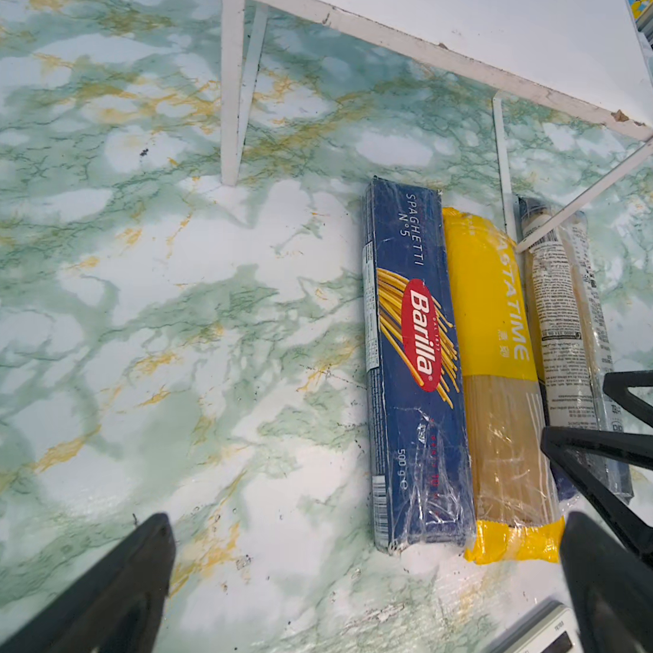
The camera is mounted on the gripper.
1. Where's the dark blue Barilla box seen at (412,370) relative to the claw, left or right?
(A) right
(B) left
A
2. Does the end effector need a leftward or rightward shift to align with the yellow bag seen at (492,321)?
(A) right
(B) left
A
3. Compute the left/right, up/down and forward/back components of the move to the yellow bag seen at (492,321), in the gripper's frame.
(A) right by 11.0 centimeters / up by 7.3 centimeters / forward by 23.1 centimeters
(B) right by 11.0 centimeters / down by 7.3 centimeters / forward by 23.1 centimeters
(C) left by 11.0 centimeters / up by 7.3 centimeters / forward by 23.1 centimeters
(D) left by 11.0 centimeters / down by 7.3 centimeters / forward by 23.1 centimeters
B
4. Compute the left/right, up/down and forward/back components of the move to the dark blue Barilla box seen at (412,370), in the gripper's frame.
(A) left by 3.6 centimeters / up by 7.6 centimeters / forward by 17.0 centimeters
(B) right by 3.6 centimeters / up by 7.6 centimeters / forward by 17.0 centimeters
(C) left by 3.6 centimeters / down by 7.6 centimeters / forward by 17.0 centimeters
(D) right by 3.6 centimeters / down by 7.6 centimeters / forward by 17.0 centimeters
D
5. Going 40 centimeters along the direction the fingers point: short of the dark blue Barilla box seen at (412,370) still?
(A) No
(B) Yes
A
